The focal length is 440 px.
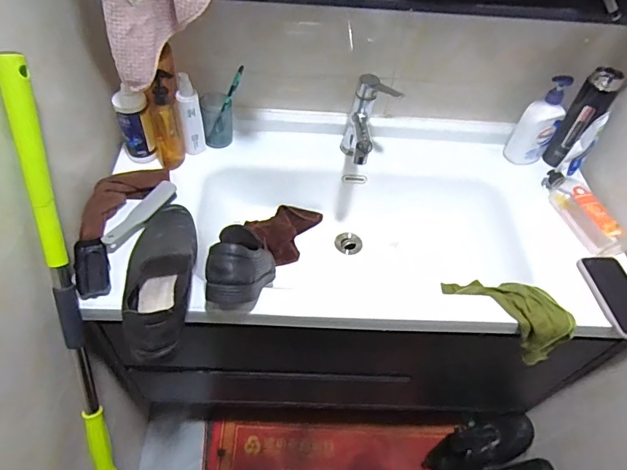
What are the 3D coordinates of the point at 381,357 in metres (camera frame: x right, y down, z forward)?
(0.175, 0.319, 1.159)

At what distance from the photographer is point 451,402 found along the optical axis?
1196 mm

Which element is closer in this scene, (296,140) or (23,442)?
(23,442)

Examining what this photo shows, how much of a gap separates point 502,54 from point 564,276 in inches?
20.52

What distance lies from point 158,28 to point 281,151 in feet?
1.324

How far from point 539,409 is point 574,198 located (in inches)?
22.53

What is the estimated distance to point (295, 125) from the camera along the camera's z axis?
40.75 inches

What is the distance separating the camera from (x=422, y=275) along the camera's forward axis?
99.6 centimetres

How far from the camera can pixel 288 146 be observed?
1039mm

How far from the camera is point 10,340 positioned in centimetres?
62.5

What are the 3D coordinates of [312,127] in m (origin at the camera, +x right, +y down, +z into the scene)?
(-0.004, -0.251, 1.045)

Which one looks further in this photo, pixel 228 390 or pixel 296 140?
pixel 228 390

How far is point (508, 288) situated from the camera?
0.805 metres

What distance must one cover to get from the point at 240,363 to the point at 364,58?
0.762 m

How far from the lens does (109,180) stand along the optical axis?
82.3 cm

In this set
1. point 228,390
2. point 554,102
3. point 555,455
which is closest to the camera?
point 554,102

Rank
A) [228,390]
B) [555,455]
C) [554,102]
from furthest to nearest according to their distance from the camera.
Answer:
1. [228,390]
2. [555,455]
3. [554,102]

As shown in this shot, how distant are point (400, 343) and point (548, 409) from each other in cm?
39.1

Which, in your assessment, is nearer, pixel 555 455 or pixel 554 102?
pixel 554 102

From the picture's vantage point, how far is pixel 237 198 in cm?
99.9

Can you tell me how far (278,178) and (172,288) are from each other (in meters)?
0.419

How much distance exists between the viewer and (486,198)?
3.094 ft

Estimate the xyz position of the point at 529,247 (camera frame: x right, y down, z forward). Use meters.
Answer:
(0.435, 0.025, 0.916)
